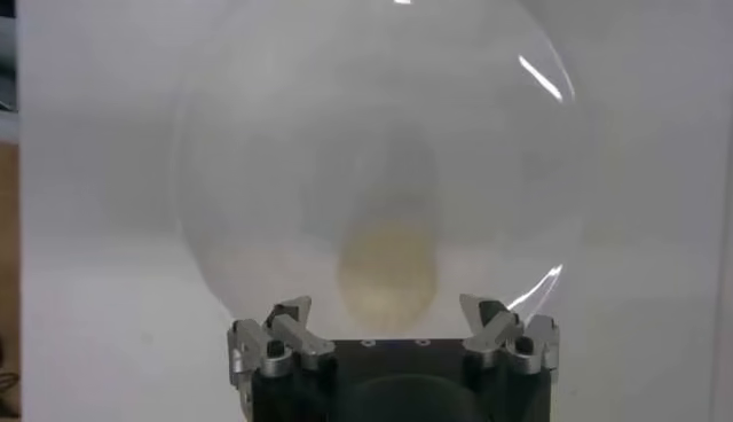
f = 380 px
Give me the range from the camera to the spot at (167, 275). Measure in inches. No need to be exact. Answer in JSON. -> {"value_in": 11}
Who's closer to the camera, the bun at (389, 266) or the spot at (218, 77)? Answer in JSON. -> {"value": "spot at (218, 77)"}
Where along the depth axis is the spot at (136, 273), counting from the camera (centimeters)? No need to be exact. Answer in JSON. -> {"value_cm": 28}
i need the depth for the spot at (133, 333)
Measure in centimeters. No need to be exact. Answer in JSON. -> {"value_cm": 28}
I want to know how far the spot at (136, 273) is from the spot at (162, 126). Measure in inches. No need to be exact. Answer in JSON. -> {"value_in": 4}
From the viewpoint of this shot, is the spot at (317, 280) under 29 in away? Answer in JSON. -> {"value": true}
